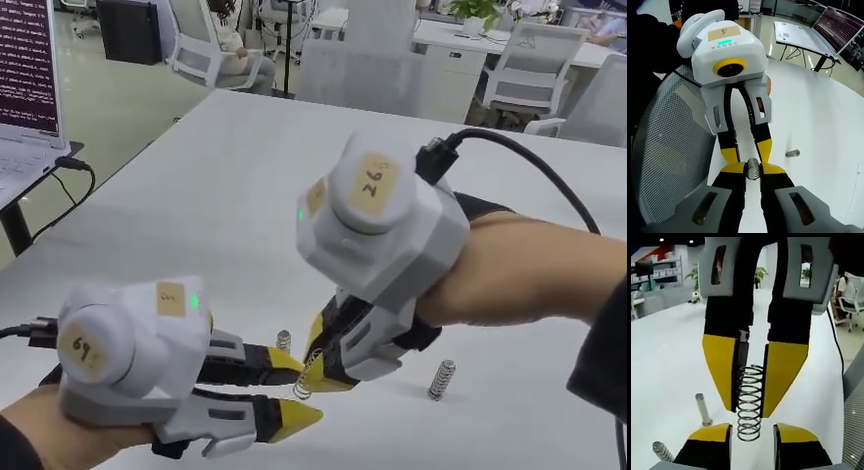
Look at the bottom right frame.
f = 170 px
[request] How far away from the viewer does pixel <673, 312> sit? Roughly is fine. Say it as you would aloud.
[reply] one hundred six centimetres
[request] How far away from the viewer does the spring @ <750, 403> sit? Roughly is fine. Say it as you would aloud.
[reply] ten centimetres
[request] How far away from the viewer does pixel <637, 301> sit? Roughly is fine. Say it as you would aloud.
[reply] two hundred forty-five centimetres
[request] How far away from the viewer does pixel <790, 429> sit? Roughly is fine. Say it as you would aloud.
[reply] nine centimetres
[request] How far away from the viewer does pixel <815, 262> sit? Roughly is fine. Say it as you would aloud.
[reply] eight centimetres
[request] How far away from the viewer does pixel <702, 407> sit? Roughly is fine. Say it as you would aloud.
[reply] twenty-three centimetres
